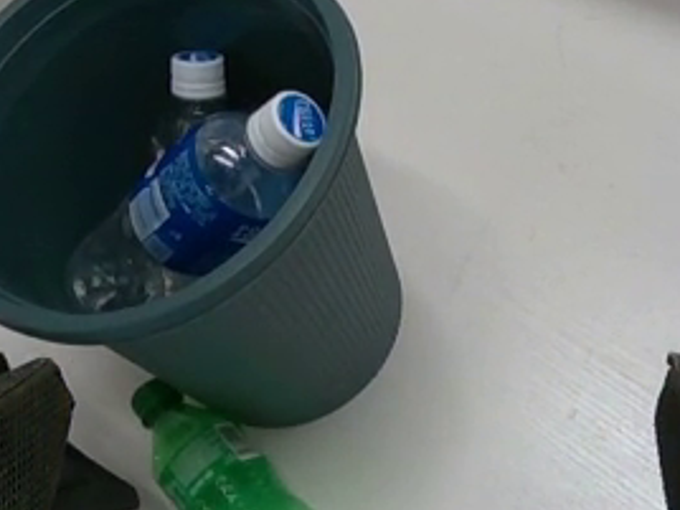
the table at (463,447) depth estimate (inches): 24
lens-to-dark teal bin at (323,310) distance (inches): 21
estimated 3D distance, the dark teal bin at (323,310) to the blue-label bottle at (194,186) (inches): 4
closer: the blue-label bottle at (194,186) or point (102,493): blue-label bottle at (194,186)
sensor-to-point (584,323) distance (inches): 25
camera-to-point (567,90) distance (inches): 28
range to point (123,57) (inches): 23
